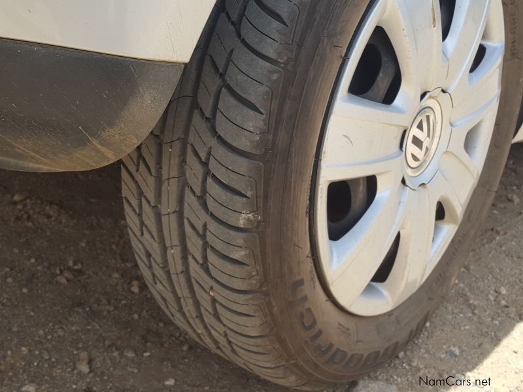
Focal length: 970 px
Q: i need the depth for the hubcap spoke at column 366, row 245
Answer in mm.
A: Looks like 961 mm.
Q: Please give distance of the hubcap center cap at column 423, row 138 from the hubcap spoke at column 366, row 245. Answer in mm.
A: Around 132 mm.
